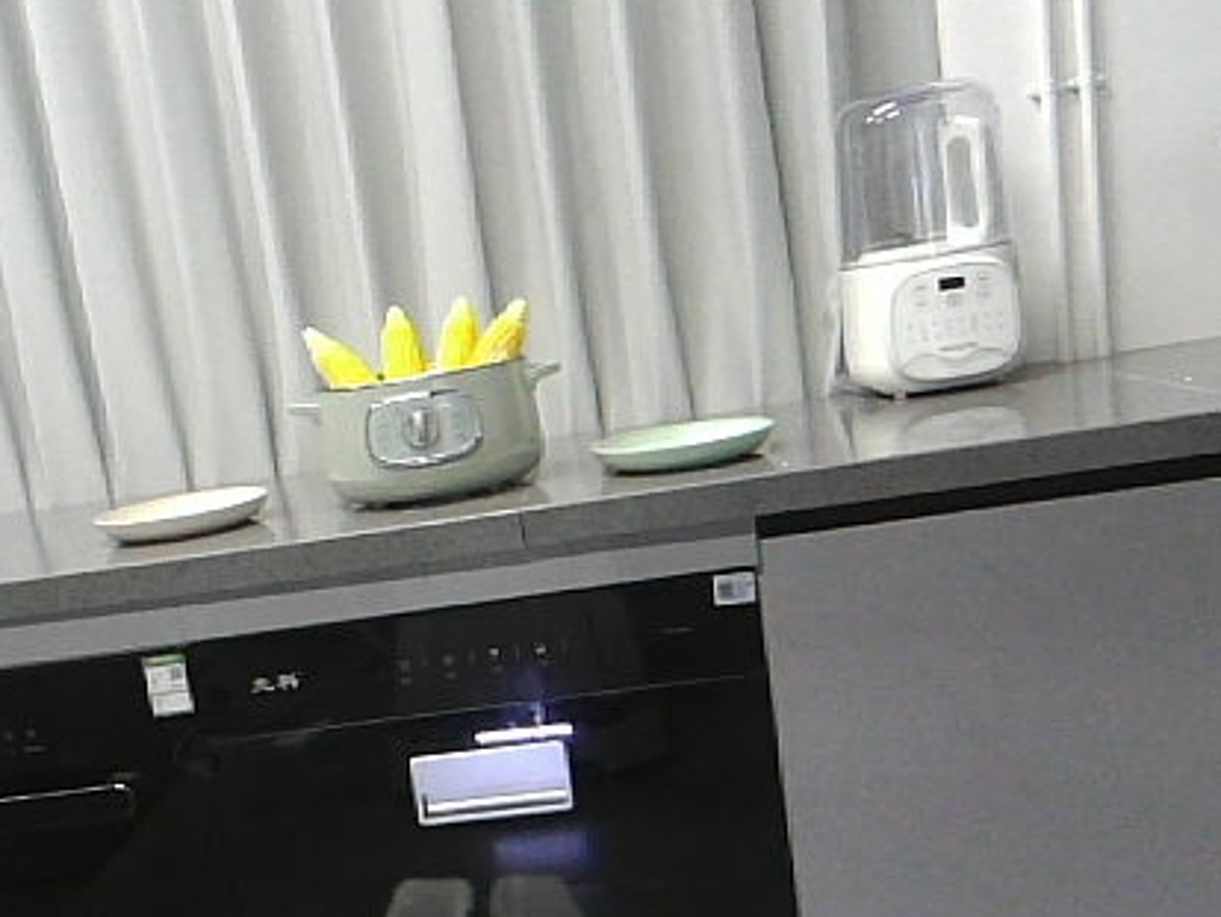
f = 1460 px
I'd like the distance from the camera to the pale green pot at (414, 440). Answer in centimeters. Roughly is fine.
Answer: 152 cm
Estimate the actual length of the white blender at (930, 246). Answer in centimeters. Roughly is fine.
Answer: 37 cm
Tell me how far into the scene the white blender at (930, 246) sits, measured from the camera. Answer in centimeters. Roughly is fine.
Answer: 181 cm
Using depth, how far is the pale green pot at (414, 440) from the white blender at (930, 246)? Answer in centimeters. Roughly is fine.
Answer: 73 cm
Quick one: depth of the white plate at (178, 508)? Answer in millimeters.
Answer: 1679 mm
